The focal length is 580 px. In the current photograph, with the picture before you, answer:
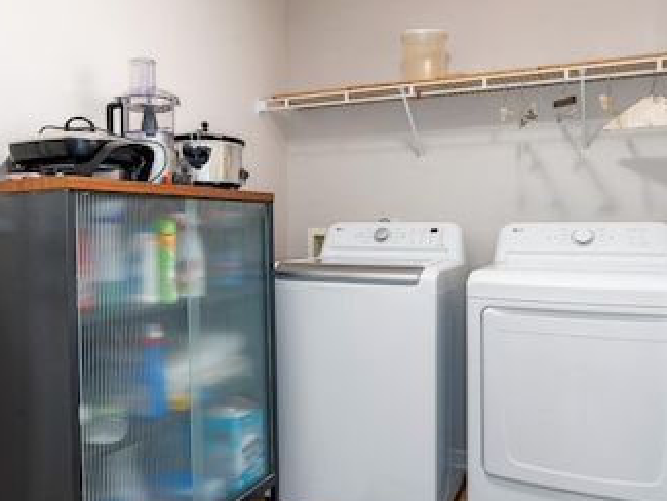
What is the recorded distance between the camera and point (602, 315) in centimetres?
177

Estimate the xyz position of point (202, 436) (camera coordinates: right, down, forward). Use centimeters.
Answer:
(-41, 58, 180)

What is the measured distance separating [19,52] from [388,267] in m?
1.39

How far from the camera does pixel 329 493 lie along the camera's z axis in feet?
7.18

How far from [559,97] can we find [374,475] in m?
1.75

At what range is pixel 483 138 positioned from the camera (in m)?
2.67

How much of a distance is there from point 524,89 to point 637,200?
0.67 meters

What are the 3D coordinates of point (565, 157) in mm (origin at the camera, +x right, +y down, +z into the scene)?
(997, -406, 2534)

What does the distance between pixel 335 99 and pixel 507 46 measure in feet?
2.67

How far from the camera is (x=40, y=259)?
1.35 metres

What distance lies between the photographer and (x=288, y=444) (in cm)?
226

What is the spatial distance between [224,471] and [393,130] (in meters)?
1.75

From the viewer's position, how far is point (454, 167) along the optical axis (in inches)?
107

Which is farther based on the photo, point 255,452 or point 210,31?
point 210,31

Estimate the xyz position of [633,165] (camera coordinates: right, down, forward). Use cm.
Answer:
(124, -36, 244)

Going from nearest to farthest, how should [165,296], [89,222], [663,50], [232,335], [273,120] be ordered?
1. [89,222]
2. [165,296]
3. [232,335]
4. [663,50]
5. [273,120]

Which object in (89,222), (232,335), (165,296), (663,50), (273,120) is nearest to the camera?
(89,222)

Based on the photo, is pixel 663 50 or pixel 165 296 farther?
pixel 663 50

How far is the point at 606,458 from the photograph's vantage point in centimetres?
178

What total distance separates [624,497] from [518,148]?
1.46 m

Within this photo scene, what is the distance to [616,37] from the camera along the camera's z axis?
2.47 metres

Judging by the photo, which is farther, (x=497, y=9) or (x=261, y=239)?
(x=497, y=9)

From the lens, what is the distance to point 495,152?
8.69 feet
